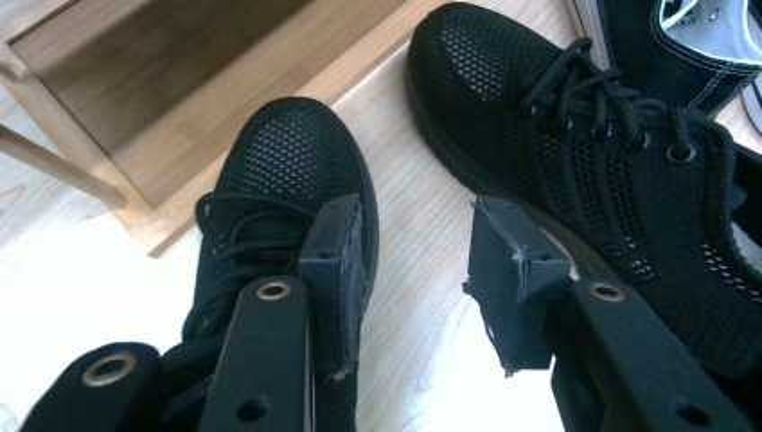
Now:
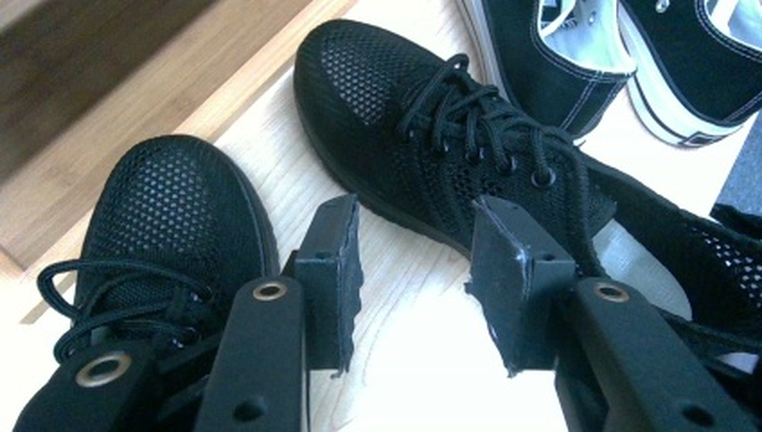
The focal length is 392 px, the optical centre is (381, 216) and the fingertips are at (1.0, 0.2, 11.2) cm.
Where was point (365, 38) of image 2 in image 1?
[485, 21]
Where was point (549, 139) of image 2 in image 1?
[689, 116]
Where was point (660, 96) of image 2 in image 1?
out of view
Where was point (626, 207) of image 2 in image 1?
[753, 203]
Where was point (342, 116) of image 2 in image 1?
[458, 91]
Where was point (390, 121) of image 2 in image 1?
[512, 97]
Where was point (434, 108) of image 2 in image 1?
[558, 87]
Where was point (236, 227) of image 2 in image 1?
[347, 186]
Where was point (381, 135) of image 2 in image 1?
[499, 111]
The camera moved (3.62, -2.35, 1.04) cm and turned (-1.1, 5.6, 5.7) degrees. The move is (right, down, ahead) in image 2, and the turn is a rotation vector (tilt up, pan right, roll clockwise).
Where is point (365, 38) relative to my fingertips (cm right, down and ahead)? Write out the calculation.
Match in image 1: (485, 21)
Lens distortion: small
Without the rotation = (485, 21) rotated by (1.1, -5.6, -5.7) degrees = (426, 8)
Parallax in x = 426 − 365 = 61 px
Pixels from centre = 426 − 381 = 45 px
Depth = (focal length × move right − pixels from centre × move ahead) / parallax = (392 × 3.62 − 45 × 1.04) / 61 = (1419.04 − 46.8) / 61 = 1372.24 / 61 = 22.5 cm
Right of the camera = (x − centre x) × depth / focal length = (365 − 381) × 22.5 / 392 = -0.9 cm
Down from the camera = (y − centre y) × depth / focal length = (38 − 216) × 22.5 / 392 = -10.2 cm
Offset = (right, down, depth) − fingertips = (-0.9, -10.2, 22.5) − (1.0, 0.2, 11.2) = (-1.9, -10.4, 11.3) cm
If I closed now, would that point be between the fingertips? no
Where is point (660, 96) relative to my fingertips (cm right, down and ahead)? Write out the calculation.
Match in image 1: out of view, so can't triangulate
Depth ≈ 26.5 cm
Right of the camera ≈ 19.1 cm
Down from the camera ≈ -8.2 cm
Offset = (right, down, depth) − fingertips = (19.1, -8.2, 26.5) − (1.0, 0.2, 11.2) = (18.1, -8.4, 15.3) cm
If I closed now, would that point be between the fingertips? no
